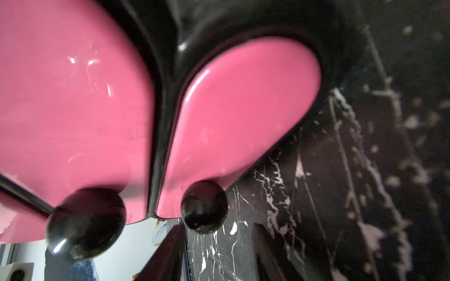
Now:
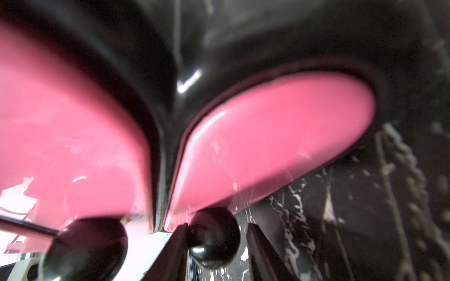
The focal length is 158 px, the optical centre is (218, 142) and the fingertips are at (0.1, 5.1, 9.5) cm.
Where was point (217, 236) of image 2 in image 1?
[207, 204]
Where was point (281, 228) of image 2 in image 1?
[263, 194]
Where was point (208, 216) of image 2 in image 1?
[199, 186]
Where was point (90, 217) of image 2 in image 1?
[91, 187]
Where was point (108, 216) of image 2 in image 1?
[108, 185]
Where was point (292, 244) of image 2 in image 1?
[273, 205]
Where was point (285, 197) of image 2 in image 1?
[266, 167]
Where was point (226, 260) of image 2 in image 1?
[215, 223]
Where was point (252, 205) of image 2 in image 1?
[238, 183]
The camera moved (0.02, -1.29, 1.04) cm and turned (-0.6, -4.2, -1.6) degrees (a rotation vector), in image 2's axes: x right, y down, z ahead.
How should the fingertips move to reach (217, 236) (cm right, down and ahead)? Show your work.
Same point in image 1: (207, 204)
Lens distortion: small
With the camera's turn undone = (207, 204) rotated by (0.6, 4.2, 1.6) degrees = (217, 202)
Parallax in y = 202 - 236 = -34 px
Pixels from centre = 202 - 142 = 60 px
Depth = (focal length * move down - pixels from centre * move ahead) / parallax = (158 * (-1.29) - 60 * 1.04) / (-34) = (-203.82 - 62.4) / (-34) = -266.22 / (-34) = 7.8 cm
Right of the camera: about 0.0 cm
Down from the camera: about 4.4 cm
Offset = (right, down, depth) - fingertips = (0.0, 4.4, 7.8) - (0.1, 5.1, 9.5) = (-0.1, -0.7, -1.7) cm
Between the fingers? maybe
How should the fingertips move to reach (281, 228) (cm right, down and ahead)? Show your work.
Same point in image 1: (263, 194)
Lens distortion: small
With the camera's turn undone = (263, 194) rotated by (0.6, 4.2, 1.6) degrees = (274, 195)
Parallax in y = 195 - 228 = -33 px
Pixels from centre = 195 - 142 = 53 px
Depth = (focal length * move down - pixels from centre * move ahead) / parallax = (158 * (-1.29) - 53 * 1.04) / (-33) = (-203.82 - 55.12) / (-33) = -258.94 / (-33) = 7.8 cm
Right of the camera: about 3.1 cm
Down from the camera: about 4.0 cm
Offset = (right, down, depth) - fingertips = (3.1, 4.0, 7.8) - (0.1, 5.1, 9.5) = (3.0, -1.1, -1.7) cm
Between the fingers? maybe
